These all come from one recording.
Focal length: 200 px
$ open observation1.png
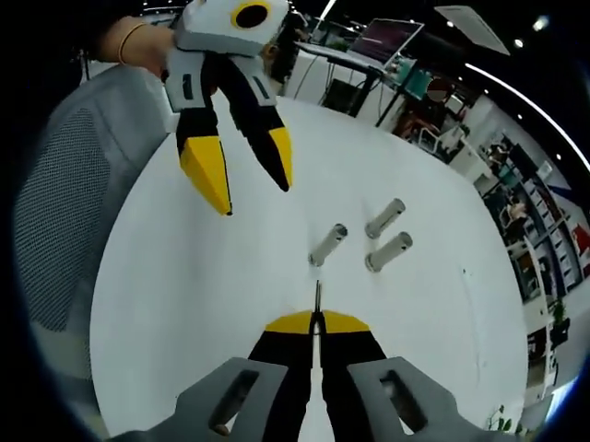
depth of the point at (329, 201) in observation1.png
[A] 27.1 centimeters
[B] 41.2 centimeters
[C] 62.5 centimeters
[A]
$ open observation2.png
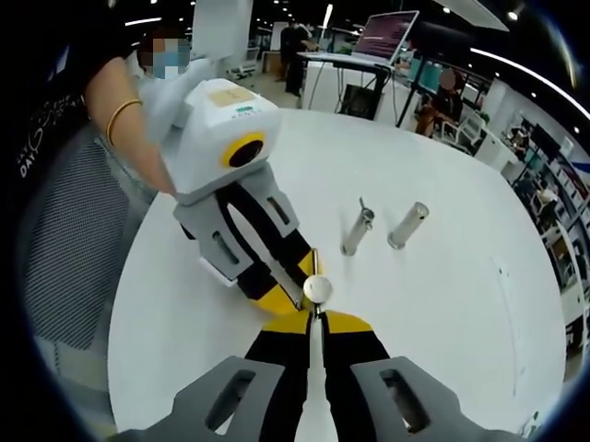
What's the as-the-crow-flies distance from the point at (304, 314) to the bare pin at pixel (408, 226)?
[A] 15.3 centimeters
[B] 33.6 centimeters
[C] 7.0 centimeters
[A]
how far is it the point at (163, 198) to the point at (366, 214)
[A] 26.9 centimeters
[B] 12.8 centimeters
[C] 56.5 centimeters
[A]
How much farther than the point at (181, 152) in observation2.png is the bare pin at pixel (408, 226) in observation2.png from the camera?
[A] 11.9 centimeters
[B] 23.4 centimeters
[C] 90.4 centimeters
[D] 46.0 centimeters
[A]
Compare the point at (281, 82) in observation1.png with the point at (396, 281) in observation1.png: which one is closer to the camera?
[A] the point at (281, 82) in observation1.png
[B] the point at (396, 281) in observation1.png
[B]
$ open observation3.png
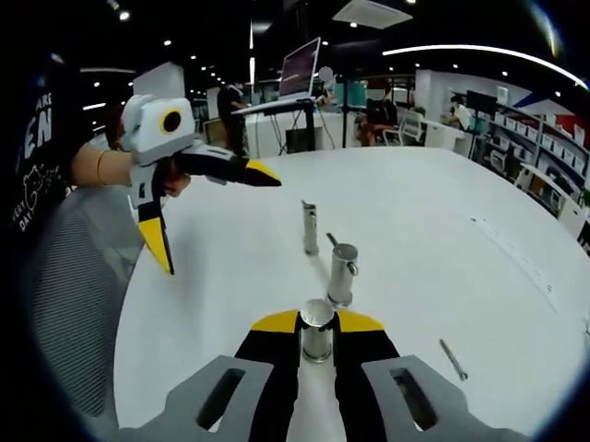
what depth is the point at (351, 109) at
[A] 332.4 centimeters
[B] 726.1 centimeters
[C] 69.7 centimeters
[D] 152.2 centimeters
[D]
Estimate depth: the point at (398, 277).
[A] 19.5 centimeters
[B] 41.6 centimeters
[A]
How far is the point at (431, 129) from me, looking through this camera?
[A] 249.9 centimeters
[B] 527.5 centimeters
[A]
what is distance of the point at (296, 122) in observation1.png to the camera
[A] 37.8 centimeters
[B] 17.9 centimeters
[A]
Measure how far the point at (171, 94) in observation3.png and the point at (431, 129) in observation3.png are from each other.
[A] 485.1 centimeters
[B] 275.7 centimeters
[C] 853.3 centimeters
[A]
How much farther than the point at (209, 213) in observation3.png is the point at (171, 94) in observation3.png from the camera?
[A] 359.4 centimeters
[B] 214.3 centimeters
[B]
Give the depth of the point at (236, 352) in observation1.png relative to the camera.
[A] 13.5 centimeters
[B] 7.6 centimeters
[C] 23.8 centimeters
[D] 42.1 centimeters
[A]
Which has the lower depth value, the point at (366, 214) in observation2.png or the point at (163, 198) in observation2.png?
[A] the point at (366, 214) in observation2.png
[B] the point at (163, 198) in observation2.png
[A]
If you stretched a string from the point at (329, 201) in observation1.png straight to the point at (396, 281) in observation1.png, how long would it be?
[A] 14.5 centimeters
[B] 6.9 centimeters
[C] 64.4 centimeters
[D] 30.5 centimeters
[A]
